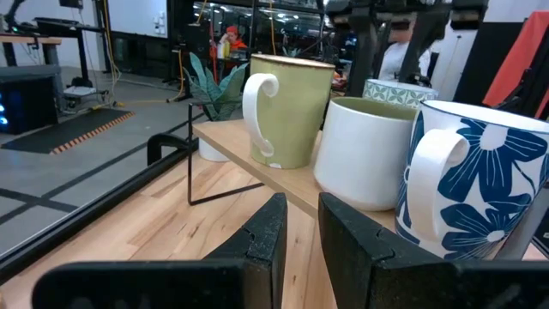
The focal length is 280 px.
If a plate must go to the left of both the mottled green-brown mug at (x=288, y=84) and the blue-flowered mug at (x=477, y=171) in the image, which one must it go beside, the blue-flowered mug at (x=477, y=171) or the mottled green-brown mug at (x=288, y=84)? the mottled green-brown mug
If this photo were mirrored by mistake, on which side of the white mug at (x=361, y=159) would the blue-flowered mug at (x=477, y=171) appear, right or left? left
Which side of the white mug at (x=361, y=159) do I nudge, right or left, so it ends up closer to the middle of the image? right
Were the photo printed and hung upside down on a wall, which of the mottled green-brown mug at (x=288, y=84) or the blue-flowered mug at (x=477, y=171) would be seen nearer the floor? the mottled green-brown mug
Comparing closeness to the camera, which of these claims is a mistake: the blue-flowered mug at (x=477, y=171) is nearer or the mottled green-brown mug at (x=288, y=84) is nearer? the mottled green-brown mug is nearer
